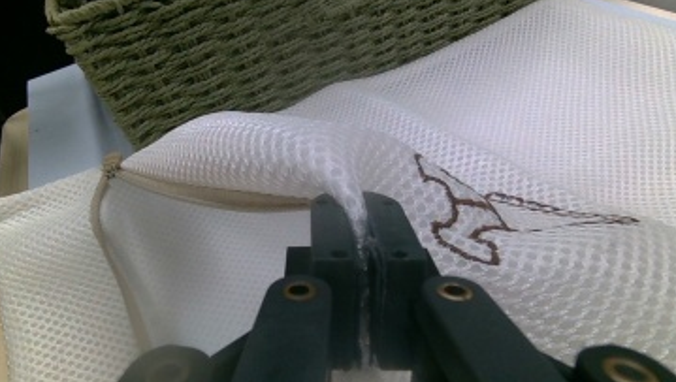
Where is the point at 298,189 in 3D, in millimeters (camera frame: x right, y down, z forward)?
(-15, -1, 153)

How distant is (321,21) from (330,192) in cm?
18.8

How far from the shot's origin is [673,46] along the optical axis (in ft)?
0.950

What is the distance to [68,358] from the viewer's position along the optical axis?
0.179m

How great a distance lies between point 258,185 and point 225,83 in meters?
0.124

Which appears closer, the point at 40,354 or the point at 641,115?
the point at 40,354

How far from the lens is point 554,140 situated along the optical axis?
0.253 m

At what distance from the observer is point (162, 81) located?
0.243 meters

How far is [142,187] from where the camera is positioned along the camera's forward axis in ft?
0.761

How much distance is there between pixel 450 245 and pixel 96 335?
0.558ft

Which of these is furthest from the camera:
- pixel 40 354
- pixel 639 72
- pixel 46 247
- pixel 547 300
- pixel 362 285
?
pixel 639 72

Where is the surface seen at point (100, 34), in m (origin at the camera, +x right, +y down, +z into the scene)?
(-0.128, -0.084, 0.214)

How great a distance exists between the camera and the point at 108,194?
240mm

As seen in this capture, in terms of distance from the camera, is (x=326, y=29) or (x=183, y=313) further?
(x=326, y=29)

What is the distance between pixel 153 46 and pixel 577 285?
238 millimetres

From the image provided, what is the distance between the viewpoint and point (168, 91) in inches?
9.76

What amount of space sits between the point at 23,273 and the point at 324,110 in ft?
0.683

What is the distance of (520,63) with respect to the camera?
308 mm

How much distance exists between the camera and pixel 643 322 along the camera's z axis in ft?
0.428

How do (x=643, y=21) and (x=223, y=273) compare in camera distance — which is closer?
(x=223, y=273)

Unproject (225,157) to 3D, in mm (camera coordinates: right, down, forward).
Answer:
(-49, -14, 174)

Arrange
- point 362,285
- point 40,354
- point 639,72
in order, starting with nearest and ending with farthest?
point 362,285 → point 40,354 → point 639,72

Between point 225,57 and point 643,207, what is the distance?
0.807ft
